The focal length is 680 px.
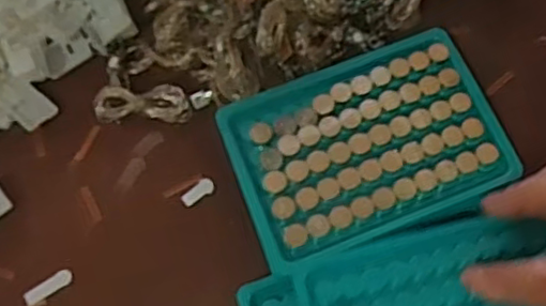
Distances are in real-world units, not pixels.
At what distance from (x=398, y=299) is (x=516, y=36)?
176 millimetres

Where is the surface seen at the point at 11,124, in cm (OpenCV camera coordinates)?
(-13.9, -1.5, 38.5)

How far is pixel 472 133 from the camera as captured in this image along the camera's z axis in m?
0.335

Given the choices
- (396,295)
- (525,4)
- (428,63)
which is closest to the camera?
(396,295)

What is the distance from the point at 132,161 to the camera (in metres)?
0.378

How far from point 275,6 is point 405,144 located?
0.315ft

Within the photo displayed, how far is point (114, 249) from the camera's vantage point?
358 millimetres

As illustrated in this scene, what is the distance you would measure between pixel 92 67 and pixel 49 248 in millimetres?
104

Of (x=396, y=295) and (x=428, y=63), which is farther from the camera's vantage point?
(x=428, y=63)

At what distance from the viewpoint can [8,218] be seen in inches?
14.57

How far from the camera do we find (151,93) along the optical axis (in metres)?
0.380

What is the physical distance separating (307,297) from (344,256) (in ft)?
0.085

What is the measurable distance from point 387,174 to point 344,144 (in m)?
0.027

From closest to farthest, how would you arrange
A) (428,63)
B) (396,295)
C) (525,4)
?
(396,295)
(428,63)
(525,4)

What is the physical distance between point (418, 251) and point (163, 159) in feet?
0.483

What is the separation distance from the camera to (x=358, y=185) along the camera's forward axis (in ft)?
1.085

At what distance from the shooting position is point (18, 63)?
379 millimetres

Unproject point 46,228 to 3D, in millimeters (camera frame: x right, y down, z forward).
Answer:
(-115, 39, 366)

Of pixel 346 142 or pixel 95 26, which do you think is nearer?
pixel 346 142

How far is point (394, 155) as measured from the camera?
0.334 m

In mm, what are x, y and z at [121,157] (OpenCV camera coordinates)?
(-80, 3, 379)

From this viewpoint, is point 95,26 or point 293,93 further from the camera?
point 95,26

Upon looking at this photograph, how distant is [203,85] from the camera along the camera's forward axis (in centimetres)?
37.8
